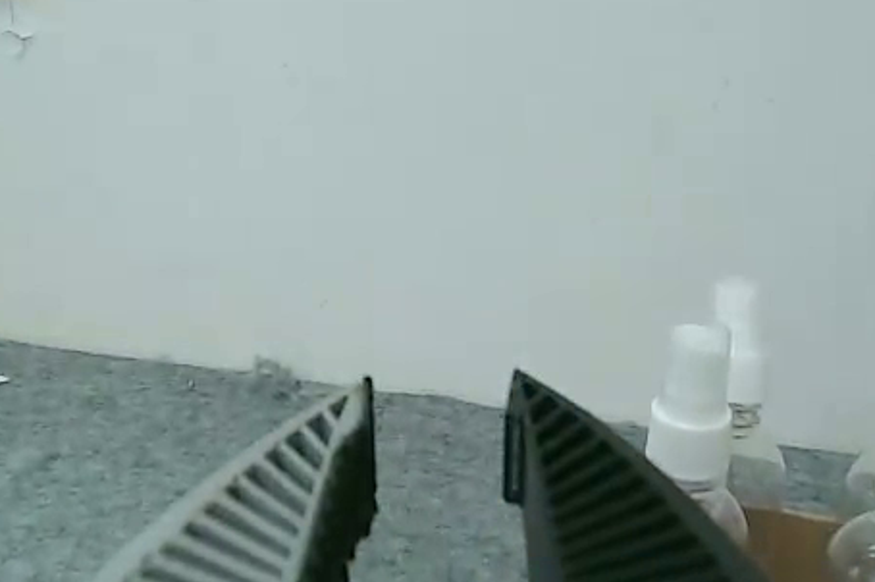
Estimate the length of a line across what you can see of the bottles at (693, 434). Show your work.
Actual size ≈ 2.3 cm
Endpoints: (647, 439), (731, 431)
Size in pixels = √((731 − 647)² + (439 − 431)²) = 84 px
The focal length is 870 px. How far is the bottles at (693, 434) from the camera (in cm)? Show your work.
Depth = focal length × actual size / size in pixels = 870 × 2.3 / 84 = 23.8 cm
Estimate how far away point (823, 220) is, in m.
0.449
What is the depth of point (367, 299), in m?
0.507
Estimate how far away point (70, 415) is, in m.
0.473
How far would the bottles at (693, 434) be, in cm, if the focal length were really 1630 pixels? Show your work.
Depth = focal length × actual size / size in pixels = 1630 × 2.3 / 84 = 44.6 cm
